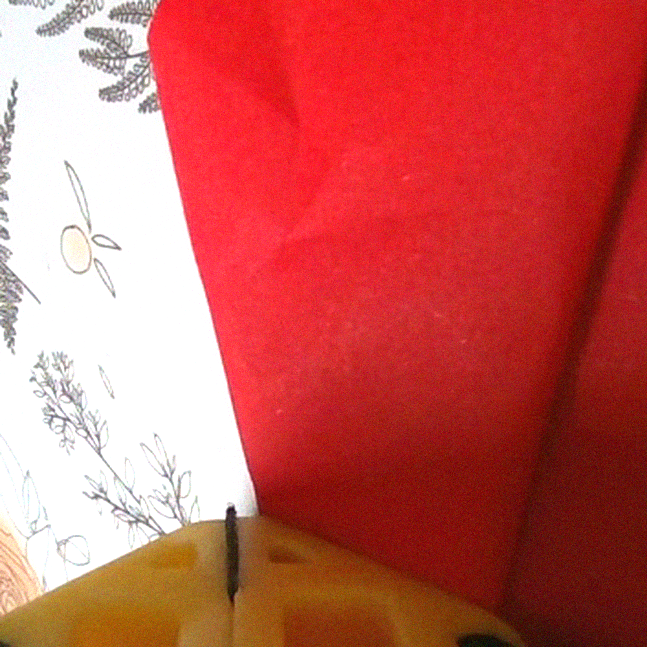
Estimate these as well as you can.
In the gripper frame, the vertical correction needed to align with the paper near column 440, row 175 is 0.053m up.
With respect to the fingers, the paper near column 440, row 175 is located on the right.
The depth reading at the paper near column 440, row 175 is 0.067m.
